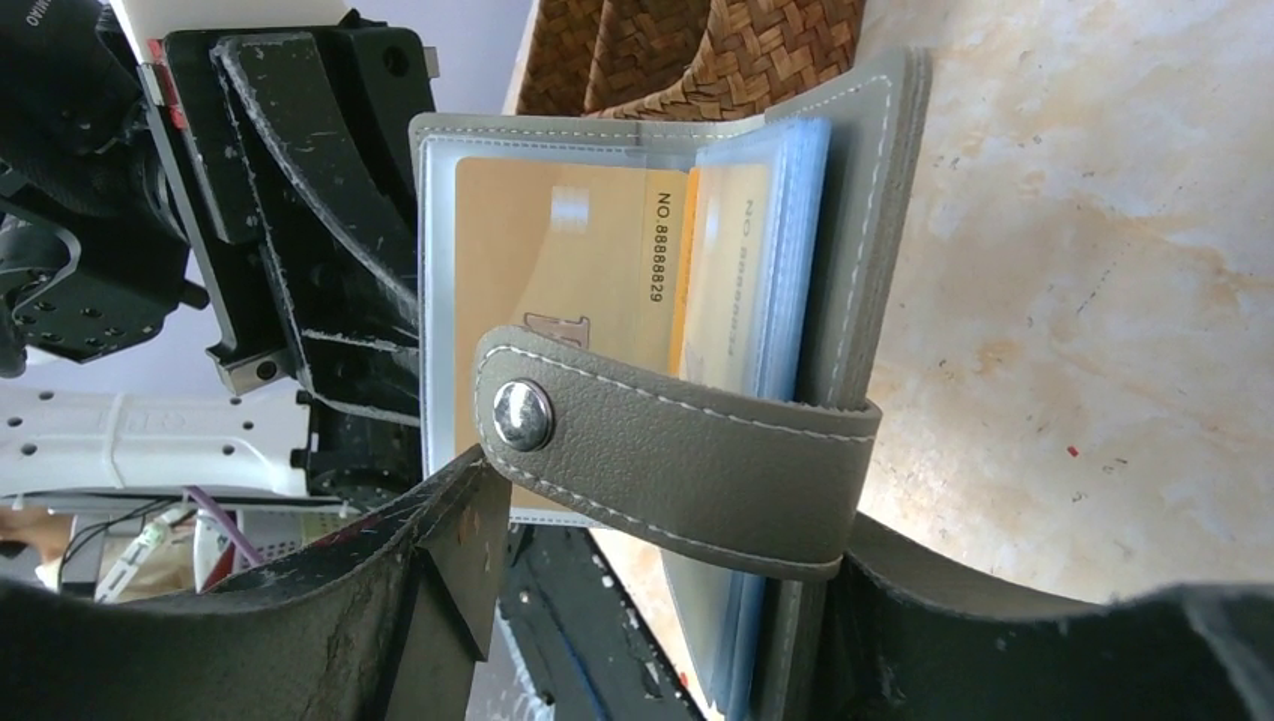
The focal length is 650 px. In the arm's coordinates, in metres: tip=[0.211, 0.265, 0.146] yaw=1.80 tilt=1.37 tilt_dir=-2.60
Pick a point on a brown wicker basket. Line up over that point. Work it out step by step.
Brown wicker basket: pixel (630, 59)
Spot straight below the gripper: (949, 496)
Gap right in the image ≈ -0.091 m
Gap up in the image ≈ 0.221 m
Image right, in the arm's axes = (cos(yaw), sin(yaw)) = (cos(1.80), sin(1.80)) = (-0.227, 0.974)
Image up, in the arm's axes = (-sin(yaw), cos(yaw)) = (-0.974, -0.227)
Move = gap right × image right + gap up × image up = -0.091 × (-0.227, 0.974) + 0.221 × (-0.974, -0.227) = (-0.195, -0.139) m
Target = tip + move = (0.211, 0.265) + (-0.195, -0.139) = (0.016, 0.126) m
Distance to move = √((-0.195)² + (-0.139)²) = 0.239 m
Lined up before moving (within 0.02 m)? 0.239 ≥ 0.02, so no
